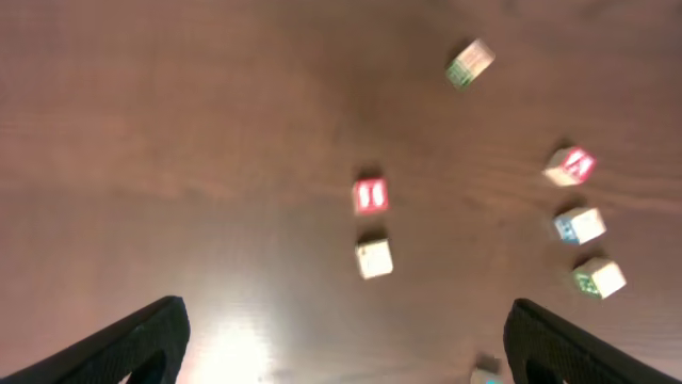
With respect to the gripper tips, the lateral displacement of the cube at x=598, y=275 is 10.8 in right.
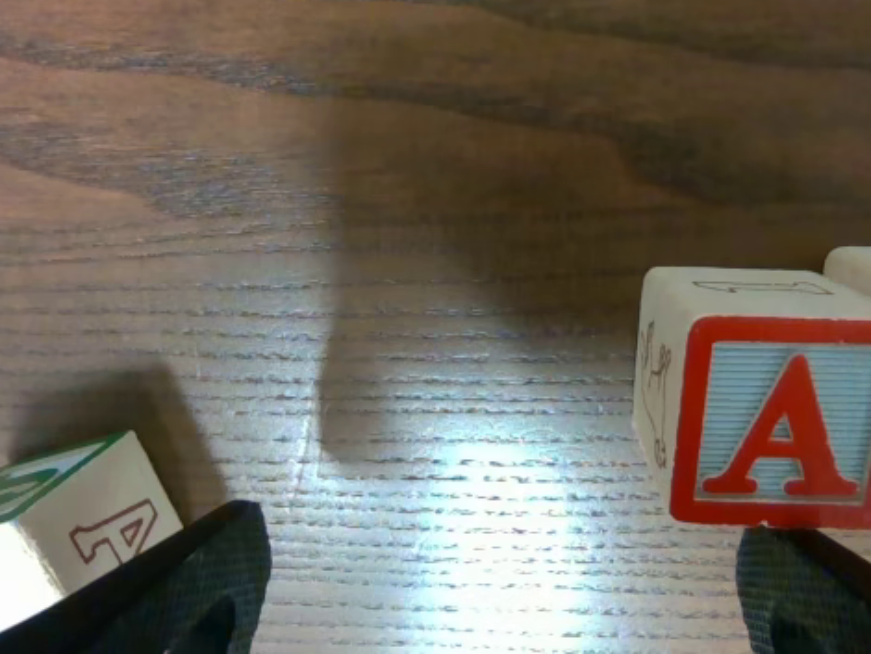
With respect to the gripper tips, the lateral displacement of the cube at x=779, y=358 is 1.4 in right.
